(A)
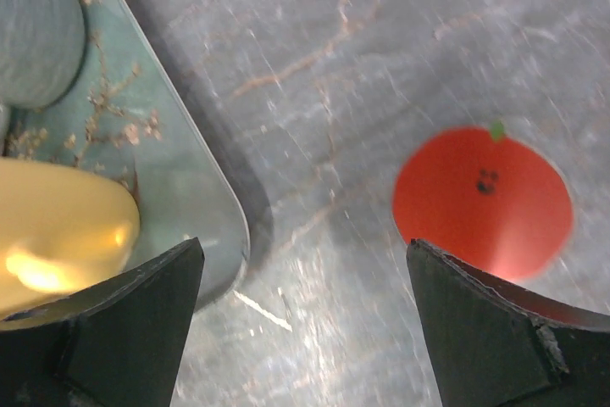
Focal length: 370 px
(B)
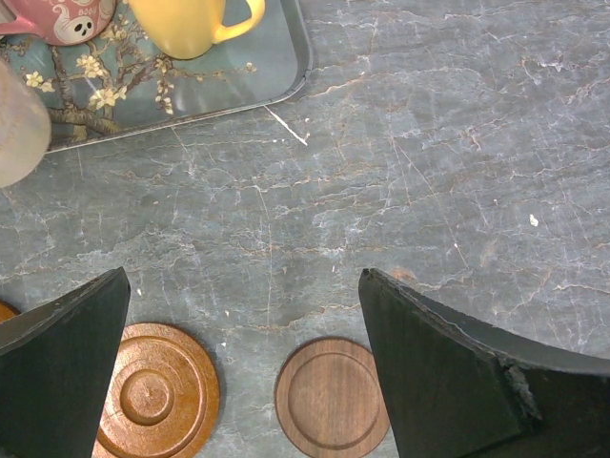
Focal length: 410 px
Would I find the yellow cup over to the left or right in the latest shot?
left
